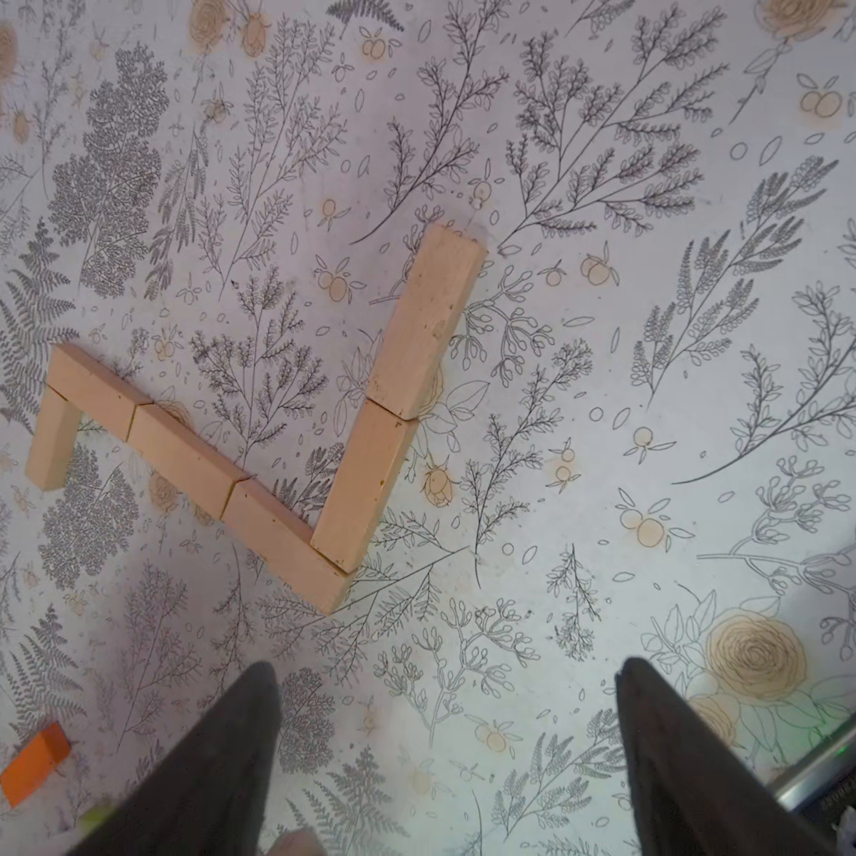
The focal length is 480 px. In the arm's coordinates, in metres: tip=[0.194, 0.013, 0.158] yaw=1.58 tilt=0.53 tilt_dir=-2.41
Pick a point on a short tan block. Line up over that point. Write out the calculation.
Short tan block: pixel (56, 423)
Where the gripper would land: (561, 506)
Offset right in the image ≈ -0.364 m
Offset up in the image ≈ 0.026 m
Image right, in the arm's axes = (cos(yaw), sin(yaw)) = (cos(1.58), sin(1.58)) = (-0.009, 1.000)
Image up, in the arm's axes = (-sin(yaw), cos(yaw)) = (-1.000, -0.009)
Move = offset right × image right + offset up × image up = -0.364 × (-0.009, 1.000) + 0.026 × (-1.000, -0.009) = (-0.023, -0.364) m
New position = tip + move = (0.194, 0.013) + (-0.023, -0.364) = (0.171, -0.351) m
Length of the move = √((-0.023)² + (-0.364)²) = 0.365 m
Lined up before moving (within 0.02 m)? 0.365 ≥ 0.02, so no
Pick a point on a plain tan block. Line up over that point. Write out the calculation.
Plain tan block: pixel (451, 257)
Where the gripper would land: (561, 506)
Offset right in the image ≈ -0.053 m
Offset up in the image ≈ 0.114 m
Image right, in the arm's axes = (cos(yaw), sin(yaw)) = (cos(1.58), sin(1.58)) = (-0.009, 1.000)
Image up, in the arm's axes = (-sin(yaw), cos(yaw)) = (-1.000, -0.009)
Move = offset right × image right + offset up × image up = -0.053 × (-0.009, 1.000) + 0.114 × (-1.000, -0.009) = (-0.114, -0.054) m
New position = tip + move = (0.194, 0.013) + (-0.114, -0.054) = (0.080, -0.041) m
Length of the move = √((-0.114)² + (-0.054)²) = 0.126 m
Lined up before moving (within 0.02 m)? 0.126 ≥ 0.02, so no
